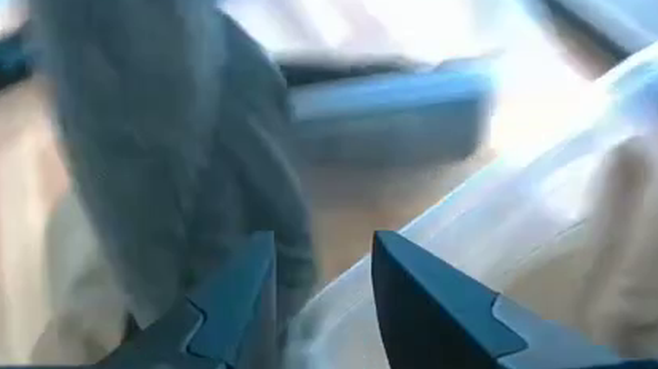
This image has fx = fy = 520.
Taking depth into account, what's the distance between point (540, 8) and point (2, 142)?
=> approx. 552 millimetres
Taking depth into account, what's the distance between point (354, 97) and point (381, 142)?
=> approx. 36 millimetres
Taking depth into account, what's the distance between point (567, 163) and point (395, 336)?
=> approx. 209 millimetres
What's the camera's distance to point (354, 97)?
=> approx. 305 millimetres
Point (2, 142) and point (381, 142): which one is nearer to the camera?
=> point (381, 142)
